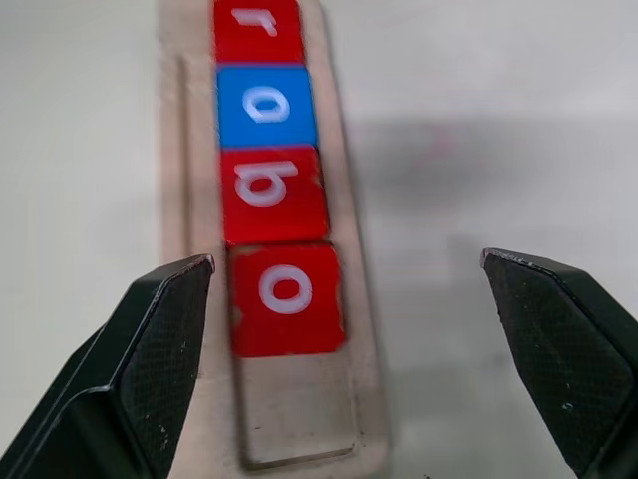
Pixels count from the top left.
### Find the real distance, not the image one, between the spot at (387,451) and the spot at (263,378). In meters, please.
~0.05 meters

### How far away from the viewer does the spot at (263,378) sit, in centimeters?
~13 centimeters

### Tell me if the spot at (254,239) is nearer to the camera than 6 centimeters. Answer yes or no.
No

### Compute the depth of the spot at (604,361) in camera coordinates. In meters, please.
~0.06 meters

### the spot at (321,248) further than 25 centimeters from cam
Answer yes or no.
No

